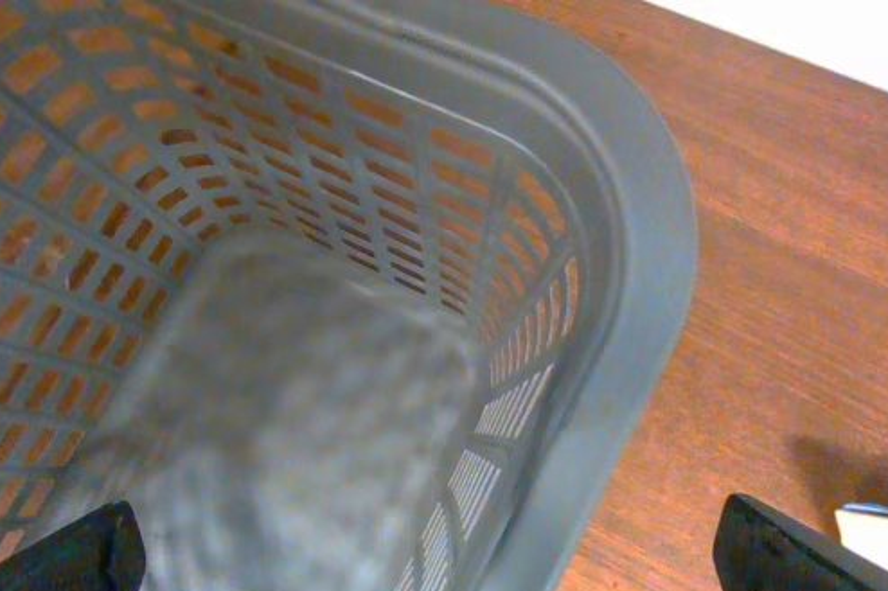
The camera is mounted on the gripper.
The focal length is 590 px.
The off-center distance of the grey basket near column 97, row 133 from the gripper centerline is 179 mm to the left.
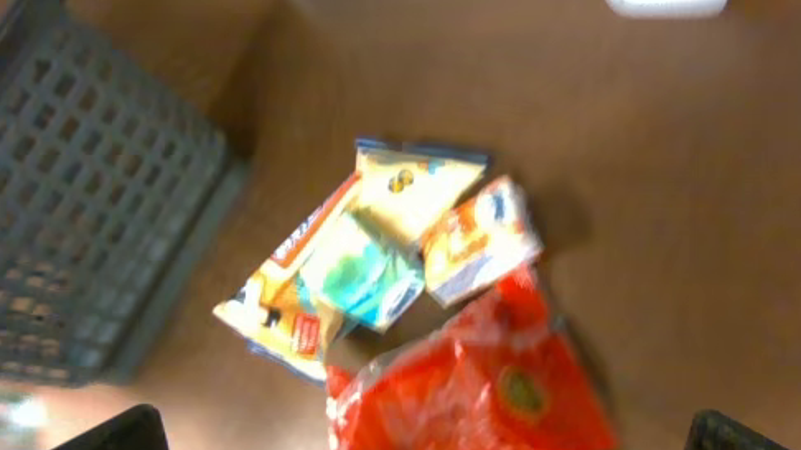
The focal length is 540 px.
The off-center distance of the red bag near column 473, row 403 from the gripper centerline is 24 mm to the right.
